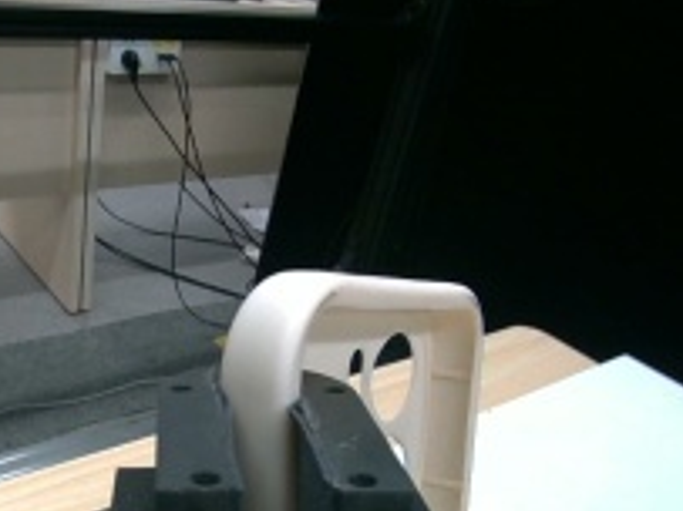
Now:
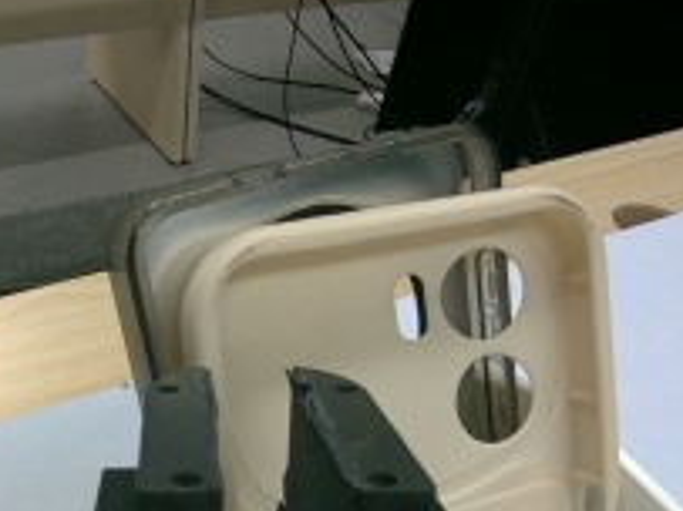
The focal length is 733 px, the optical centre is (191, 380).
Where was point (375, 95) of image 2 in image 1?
[254, 251]
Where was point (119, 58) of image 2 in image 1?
[21, 215]
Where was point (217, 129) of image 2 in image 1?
[111, 280]
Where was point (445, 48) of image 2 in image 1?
[309, 223]
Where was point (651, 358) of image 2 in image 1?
out of view
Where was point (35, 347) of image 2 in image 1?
out of view
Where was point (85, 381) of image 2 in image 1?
out of view
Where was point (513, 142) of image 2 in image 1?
hidden
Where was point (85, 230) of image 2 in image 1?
out of view
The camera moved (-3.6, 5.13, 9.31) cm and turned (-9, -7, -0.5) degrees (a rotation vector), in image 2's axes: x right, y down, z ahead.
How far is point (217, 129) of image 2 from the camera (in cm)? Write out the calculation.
Match in image 1: (111, 280)
Lens distortion: small
With the camera's turn undone = (111, 280) rotated by (9, 7, 0.5) degrees = (201, 160)
Parallax in y = 160 - 129 = 31 px
Pixels from centre = 160 - 380 = -220 px
Depth = (focal length * move down - pixels from centre * move ahead) / parallax = (733 * 5.13 - (-220) * 9.31) / 31 = (3760.29 - (-2048.2)) / 31 = 5808.49 / 31 = 187.4 cm
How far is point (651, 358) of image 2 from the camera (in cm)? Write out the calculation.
Match in image 1: out of view, so can't triangulate
Depth ~ 31.9 cm
